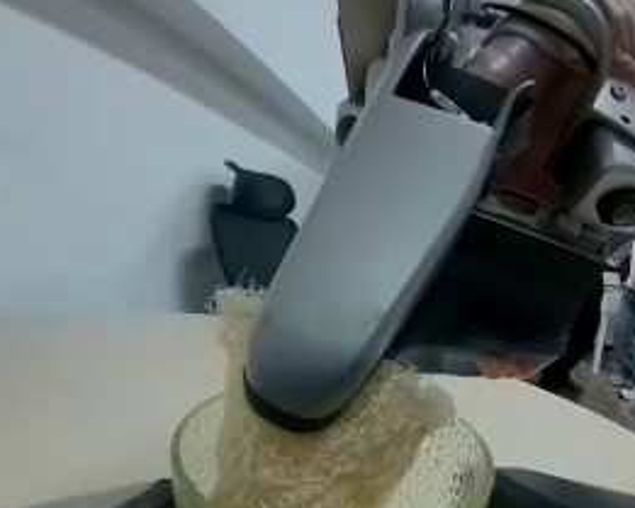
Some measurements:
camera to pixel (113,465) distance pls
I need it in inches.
Its depth is about 7.5 in.
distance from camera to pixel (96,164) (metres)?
Somewhere near 0.749 m.
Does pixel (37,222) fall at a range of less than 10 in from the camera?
no
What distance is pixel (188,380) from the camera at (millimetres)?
It's roughly 347 mm from the lens.
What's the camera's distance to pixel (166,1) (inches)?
It's 29.8 in away.
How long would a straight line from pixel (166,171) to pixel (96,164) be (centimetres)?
Approximately 22.7 cm.
